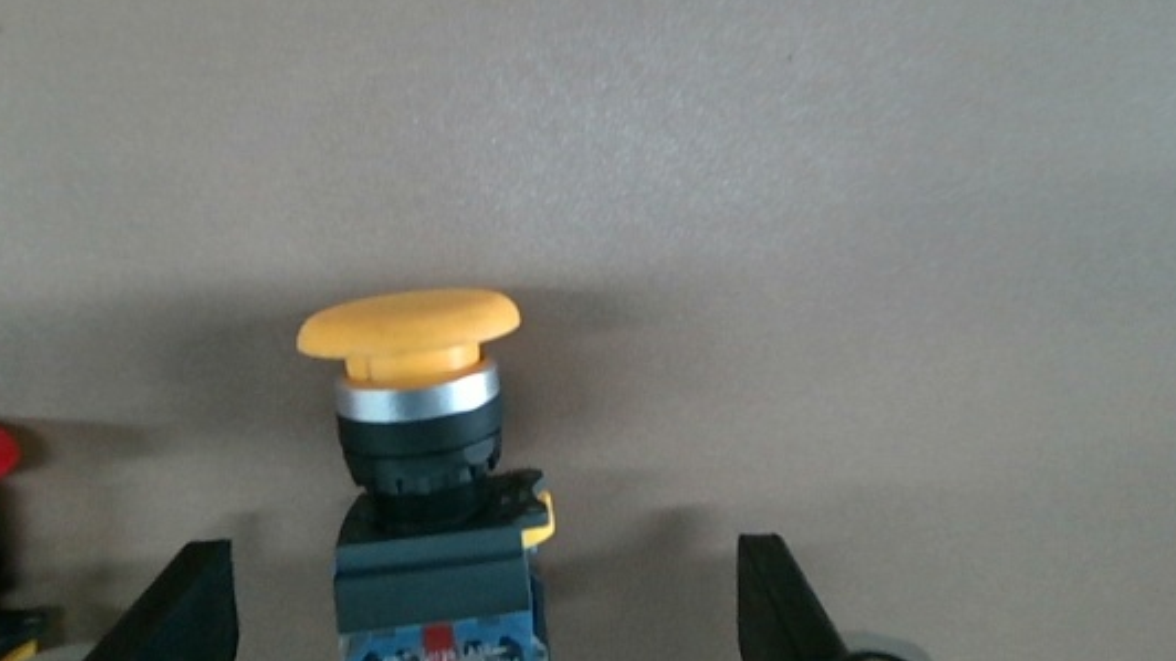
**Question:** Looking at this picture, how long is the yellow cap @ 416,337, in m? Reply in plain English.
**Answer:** The length of the yellow cap @ 416,337 is about 0.035 m.

